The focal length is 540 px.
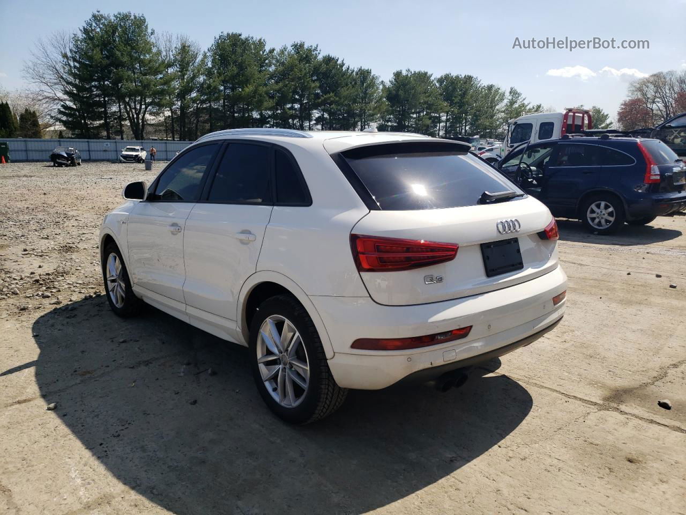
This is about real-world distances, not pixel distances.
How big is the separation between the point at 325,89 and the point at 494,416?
65.5 meters

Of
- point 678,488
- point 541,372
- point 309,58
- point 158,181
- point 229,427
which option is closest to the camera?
point 678,488

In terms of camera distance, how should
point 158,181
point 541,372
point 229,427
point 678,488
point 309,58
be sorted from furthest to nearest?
point 309,58 > point 158,181 > point 541,372 > point 229,427 > point 678,488

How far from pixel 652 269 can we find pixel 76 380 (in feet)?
22.9

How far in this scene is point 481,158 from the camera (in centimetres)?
407

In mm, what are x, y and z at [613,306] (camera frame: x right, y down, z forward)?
(2858, 512, 5707)

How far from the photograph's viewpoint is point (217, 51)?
2298 inches

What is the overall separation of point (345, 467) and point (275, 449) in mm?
444

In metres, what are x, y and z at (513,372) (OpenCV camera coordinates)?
(1.30, 0.87, 4.13)

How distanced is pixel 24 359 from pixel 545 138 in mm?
20331

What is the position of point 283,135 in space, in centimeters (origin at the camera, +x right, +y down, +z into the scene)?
(-41, -83, 369)

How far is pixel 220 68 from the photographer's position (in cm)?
5881

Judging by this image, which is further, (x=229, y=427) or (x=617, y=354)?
(x=617, y=354)

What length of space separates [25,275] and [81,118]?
53843mm

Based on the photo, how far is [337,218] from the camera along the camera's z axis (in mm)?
2975

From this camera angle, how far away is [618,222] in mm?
9812

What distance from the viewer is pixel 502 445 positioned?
313 cm

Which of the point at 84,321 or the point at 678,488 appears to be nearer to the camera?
the point at 678,488

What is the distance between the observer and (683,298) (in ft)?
19.4

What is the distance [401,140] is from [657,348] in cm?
291

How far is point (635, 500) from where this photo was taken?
103 inches

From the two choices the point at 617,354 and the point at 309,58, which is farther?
the point at 309,58

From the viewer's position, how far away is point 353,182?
10.1ft
